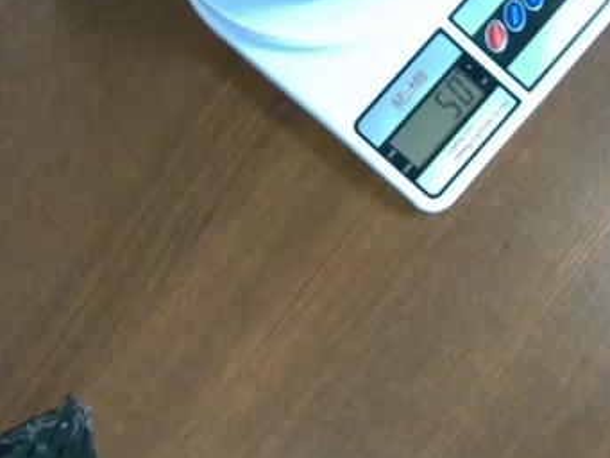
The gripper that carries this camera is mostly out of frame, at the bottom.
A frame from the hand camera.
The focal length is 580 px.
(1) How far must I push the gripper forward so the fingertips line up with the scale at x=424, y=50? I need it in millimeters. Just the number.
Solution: 230
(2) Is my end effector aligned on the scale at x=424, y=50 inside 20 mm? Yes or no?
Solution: No.
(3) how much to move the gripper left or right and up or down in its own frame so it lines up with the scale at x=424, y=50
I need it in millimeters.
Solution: right by 27, up by 31
